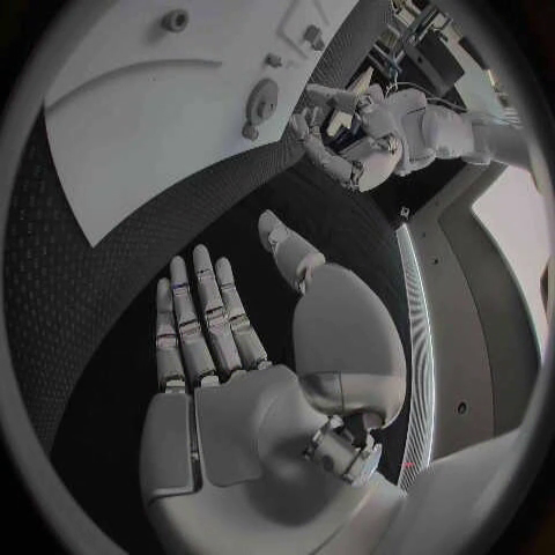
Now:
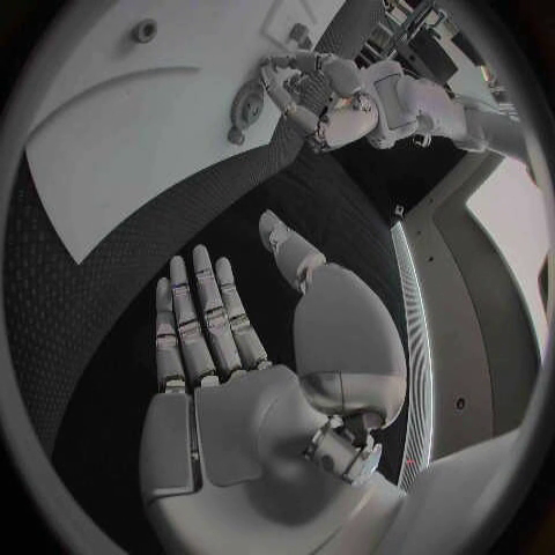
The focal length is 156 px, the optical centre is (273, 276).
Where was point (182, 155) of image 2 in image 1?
[199, 146]
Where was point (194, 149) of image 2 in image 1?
[211, 142]
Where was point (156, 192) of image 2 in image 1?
[172, 181]
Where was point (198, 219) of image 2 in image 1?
[209, 211]
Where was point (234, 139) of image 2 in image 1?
[248, 134]
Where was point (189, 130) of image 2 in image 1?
[207, 122]
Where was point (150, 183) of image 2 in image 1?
[168, 171]
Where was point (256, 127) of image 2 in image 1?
[269, 124]
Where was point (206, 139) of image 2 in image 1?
[222, 132]
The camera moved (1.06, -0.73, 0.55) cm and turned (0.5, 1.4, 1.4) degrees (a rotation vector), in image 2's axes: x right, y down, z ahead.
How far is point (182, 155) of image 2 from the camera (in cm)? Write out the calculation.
Same point in image 1: (199, 146)
Lens distortion: too large to triangulate
Estimated depth ≈ 13.7 cm
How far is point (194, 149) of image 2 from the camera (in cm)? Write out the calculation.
Same point in image 1: (211, 142)
Lens distortion: too large to triangulate
Estimated depth ≈ 14.9 cm
